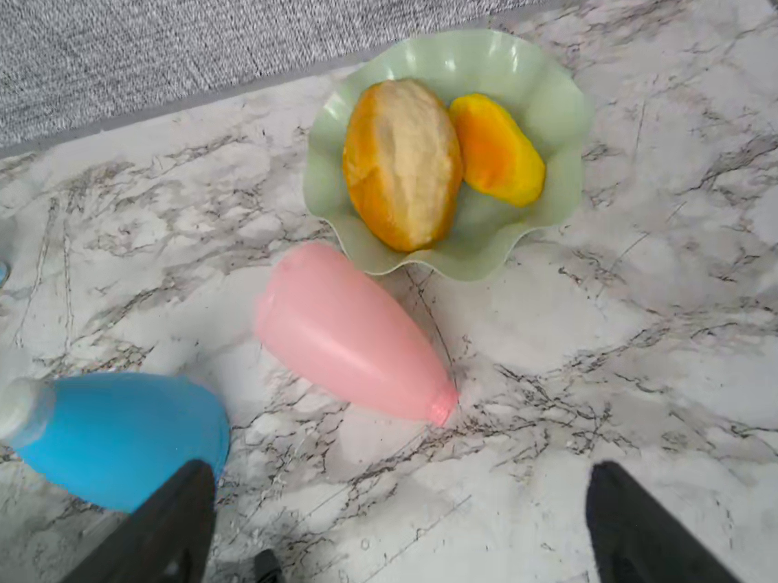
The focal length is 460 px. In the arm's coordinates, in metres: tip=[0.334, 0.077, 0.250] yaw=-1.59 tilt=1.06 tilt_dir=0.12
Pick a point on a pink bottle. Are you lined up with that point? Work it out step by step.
Pink bottle: pixel (346, 329)
Where the gripper would land if it went straight down: (497, 535)
Error right in the image: about -0.080 m
Error up in the image: about 0.103 m
Image right, in the arm's axes = (cos(yaw), sin(yaw)) = (cos(-1.59), sin(-1.59)) = (-0.019, -1.000)
Image up, in the arm's axes = (-sin(yaw), cos(yaw)) = (1.000, -0.019)
Move = error right * image right + error up * image up = -0.080 * (-0.019, -1.000) + 0.103 * (1.000, -0.019) = (0.105, 0.078) m
Goal = tip + move = (0.334, 0.077) + (0.105, 0.078) = (0.439, 0.155) m
Length of the move = sqrt(0.105^2 + 0.078^2) = 0.131 m
Lined up (within 0.02 m)? 0.131 >= 0.02, so no
